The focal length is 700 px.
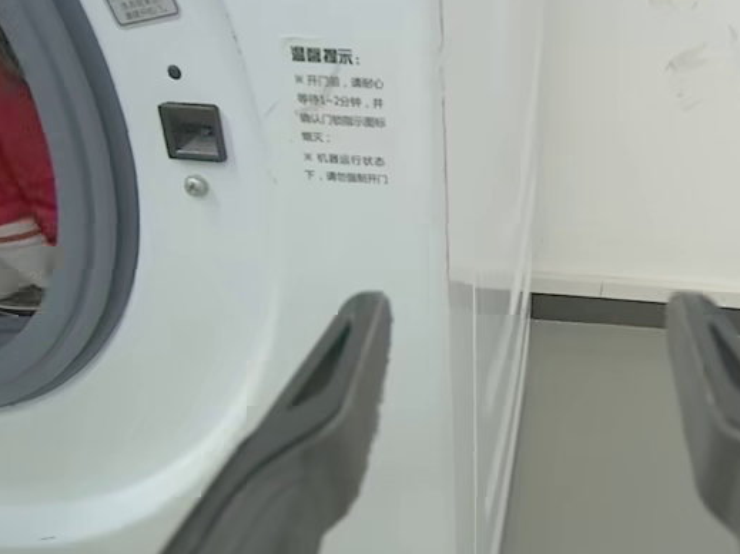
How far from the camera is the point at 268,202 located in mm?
275

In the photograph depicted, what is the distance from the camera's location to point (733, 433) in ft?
0.247

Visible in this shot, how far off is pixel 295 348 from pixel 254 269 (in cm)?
3.7

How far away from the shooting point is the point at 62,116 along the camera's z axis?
29.3 cm

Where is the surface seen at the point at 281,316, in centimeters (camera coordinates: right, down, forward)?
(-3.4, 1.6, 29.5)

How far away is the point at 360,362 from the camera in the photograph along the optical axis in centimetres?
9.6

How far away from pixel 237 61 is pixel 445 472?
0.193m

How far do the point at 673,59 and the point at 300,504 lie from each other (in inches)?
31.96

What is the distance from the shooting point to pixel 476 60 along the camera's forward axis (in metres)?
0.289

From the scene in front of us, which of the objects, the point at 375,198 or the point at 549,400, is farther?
the point at 549,400

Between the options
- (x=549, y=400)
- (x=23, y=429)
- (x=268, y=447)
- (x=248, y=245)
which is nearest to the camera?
(x=268, y=447)

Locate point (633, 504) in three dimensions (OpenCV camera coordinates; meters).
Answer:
(0.269, 0.237, 0.688)

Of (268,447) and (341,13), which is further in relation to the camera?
(341,13)

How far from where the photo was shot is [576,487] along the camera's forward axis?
2.364 ft

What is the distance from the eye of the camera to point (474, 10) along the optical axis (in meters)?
0.273

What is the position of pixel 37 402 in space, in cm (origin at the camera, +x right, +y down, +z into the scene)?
(-16.8, 6.5, 40.1)

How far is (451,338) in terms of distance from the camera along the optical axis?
0.920 feet

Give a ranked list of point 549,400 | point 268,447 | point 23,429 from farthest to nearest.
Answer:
point 549,400 > point 23,429 > point 268,447

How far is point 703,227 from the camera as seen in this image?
0.842m

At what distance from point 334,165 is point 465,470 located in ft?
0.557

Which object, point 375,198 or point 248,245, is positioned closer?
point 375,198

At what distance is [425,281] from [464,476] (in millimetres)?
125

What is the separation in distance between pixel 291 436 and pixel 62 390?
0.341 metres
